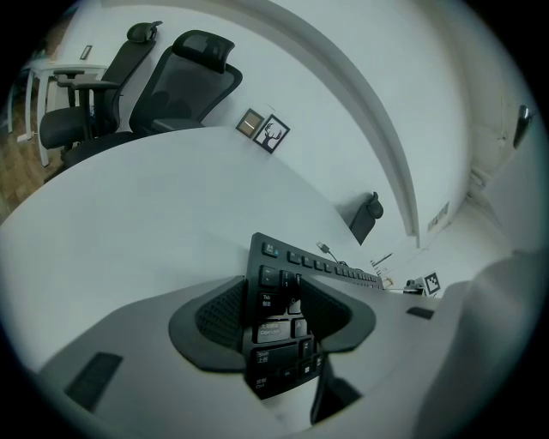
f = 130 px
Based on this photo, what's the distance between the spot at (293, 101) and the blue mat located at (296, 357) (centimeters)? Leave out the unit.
blue mat not found
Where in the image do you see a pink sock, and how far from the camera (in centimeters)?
not in view
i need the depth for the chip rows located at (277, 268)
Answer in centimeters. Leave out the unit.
chip rows not visible
Tell me how far into the scene the key rows located at (275, 330) sits, measured from the camera. Answer in centimeters. Leave out the unit.
8.3
From where this photo was taken, how far away is the spot at (282, 254) (centimeters)? Leave out the unit.
11.3
